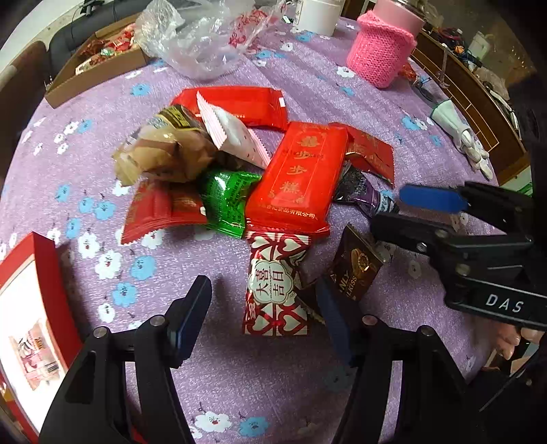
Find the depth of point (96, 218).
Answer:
Roughly 5.4 inches
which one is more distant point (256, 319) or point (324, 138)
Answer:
Point (324, 138)
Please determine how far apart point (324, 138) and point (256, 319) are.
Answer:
Roughly 5.5 inches
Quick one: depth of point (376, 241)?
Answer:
Roughly 6.1 inches
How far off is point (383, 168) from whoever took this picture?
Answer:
Roughly 6.5 inches
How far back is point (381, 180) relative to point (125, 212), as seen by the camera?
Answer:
Roughly 1.3 inches
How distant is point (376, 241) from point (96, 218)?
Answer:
Roughly 9.2 inches
